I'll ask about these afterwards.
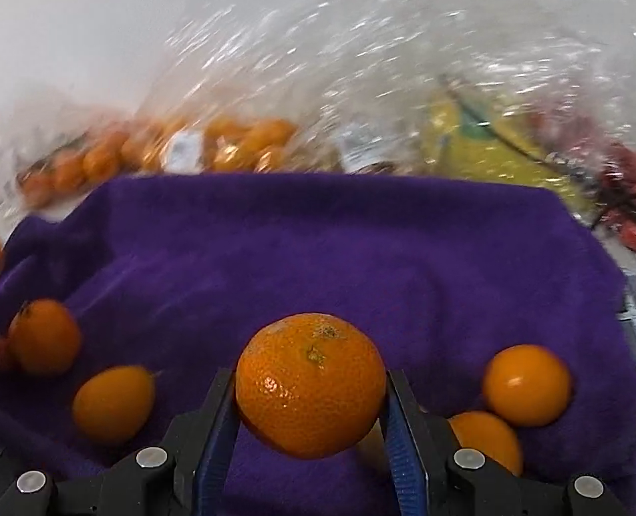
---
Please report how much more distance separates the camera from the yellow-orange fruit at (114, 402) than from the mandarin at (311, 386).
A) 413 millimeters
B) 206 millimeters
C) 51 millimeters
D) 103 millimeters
C
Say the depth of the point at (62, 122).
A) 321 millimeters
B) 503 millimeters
A
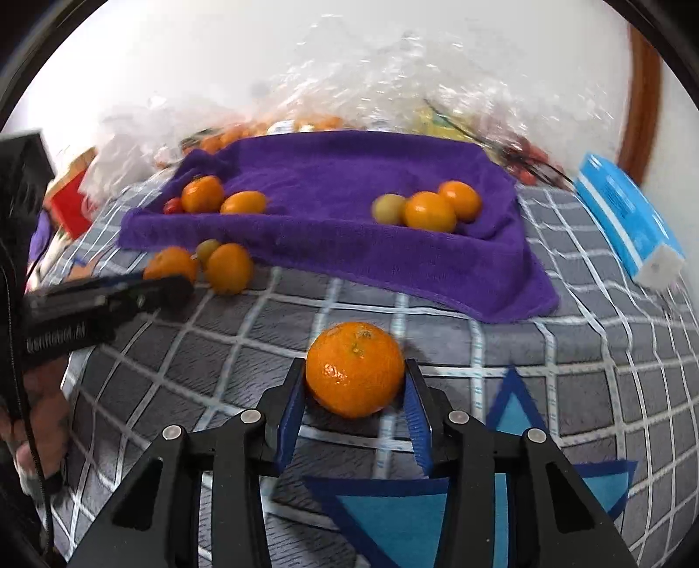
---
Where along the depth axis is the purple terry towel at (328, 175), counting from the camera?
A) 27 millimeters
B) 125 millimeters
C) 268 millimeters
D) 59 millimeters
C
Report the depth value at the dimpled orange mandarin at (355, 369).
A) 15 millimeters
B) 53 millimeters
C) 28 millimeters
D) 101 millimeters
D
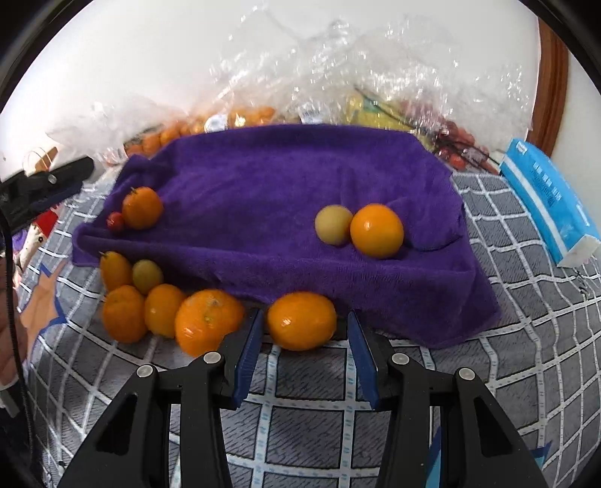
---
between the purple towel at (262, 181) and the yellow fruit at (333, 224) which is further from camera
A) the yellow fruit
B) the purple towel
B
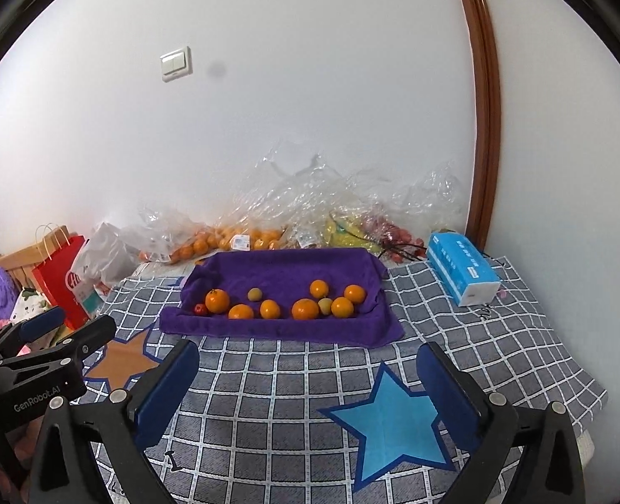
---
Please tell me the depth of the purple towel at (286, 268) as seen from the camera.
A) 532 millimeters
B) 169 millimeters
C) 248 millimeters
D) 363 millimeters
A
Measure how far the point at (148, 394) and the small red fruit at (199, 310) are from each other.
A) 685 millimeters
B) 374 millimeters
B
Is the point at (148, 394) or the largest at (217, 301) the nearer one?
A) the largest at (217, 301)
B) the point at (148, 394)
B
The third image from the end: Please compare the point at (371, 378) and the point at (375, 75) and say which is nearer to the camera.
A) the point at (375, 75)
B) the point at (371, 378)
B
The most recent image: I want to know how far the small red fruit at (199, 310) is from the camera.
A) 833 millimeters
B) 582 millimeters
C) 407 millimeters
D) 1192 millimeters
C
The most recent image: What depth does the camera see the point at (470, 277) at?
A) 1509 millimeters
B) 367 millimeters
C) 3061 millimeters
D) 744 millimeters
B
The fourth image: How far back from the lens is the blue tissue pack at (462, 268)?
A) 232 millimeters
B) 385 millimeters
B
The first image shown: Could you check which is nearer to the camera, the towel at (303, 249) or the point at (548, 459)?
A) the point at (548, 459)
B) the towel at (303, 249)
A
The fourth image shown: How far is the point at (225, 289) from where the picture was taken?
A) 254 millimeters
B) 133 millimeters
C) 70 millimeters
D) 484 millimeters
D
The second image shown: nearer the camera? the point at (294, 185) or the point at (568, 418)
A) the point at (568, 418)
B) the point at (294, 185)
A
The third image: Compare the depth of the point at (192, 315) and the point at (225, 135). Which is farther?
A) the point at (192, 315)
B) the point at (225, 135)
B
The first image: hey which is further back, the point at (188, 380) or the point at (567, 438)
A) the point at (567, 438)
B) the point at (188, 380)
B
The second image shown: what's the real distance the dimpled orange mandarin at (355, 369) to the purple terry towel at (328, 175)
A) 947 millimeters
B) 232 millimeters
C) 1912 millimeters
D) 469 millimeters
B
